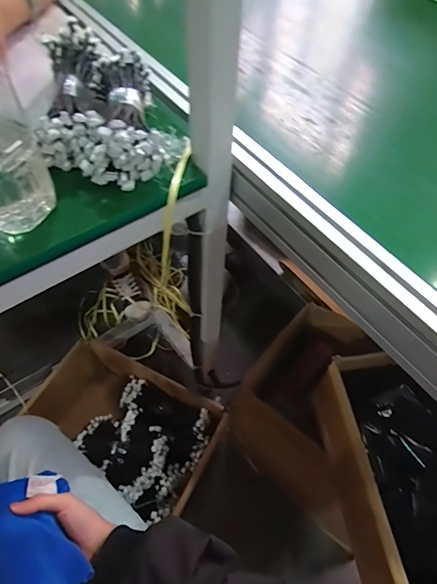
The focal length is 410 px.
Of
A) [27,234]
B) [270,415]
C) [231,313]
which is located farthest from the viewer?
[231,313]

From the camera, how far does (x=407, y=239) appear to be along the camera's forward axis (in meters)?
1.161

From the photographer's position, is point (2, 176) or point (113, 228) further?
point (113, 228)

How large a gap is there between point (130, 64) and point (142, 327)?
0.748m

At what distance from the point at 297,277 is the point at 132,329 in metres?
0.488

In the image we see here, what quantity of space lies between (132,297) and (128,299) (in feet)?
0.041

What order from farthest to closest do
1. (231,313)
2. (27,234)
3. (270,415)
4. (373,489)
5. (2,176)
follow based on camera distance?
1. (231,313)
2. (270,415)
3. (373,489)
4. (27,234)
5. (2,176)

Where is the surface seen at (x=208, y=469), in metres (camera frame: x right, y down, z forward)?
(-0.026, 0.459, 1.055)

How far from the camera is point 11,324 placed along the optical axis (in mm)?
1137

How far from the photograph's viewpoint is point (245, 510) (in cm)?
101.3

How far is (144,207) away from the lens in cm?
47.8

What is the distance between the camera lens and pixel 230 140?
49.6cm

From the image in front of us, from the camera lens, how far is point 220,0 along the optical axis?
0.370 metres

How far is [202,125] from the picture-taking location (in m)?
0.464

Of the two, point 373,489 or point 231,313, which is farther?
point 231,313

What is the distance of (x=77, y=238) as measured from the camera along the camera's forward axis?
17.68 inches

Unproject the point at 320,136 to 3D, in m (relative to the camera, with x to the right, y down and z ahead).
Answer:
(0.141, -0.214, 0.560)

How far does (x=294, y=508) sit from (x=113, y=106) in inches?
37.15

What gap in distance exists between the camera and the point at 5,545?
1.335 ft

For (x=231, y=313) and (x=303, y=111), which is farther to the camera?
(x=231, y=313)

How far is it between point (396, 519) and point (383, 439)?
11.9 cm

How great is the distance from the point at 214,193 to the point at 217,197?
0.041ft

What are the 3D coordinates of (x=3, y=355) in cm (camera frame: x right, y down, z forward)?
(-59.5, 17.4, 112.5)
